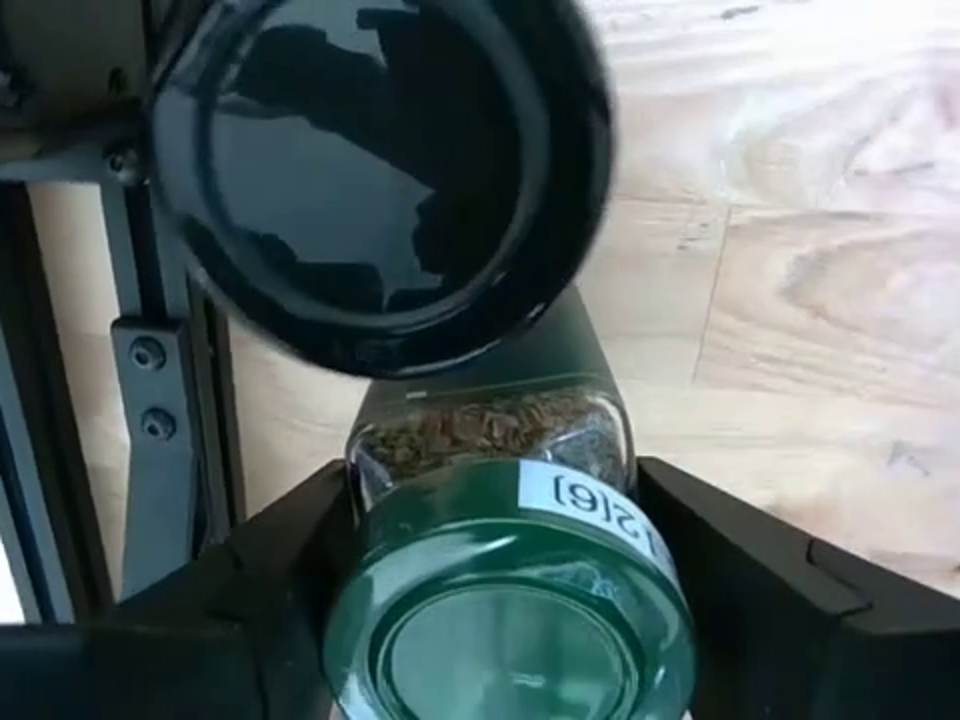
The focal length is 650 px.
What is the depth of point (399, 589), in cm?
7.0
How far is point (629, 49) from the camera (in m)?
0.139
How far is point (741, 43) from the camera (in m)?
0.135
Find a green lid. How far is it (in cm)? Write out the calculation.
Pixel: (513, 617)
Opposite edges: (345, 590), (677, 590)
Span in pixels = 677 − 345 = 332 px
True span ≈ 3.6 cm
Distance = focal length × true span / span in pixels = 650 × 3.6 / 332 = 7.0 cm
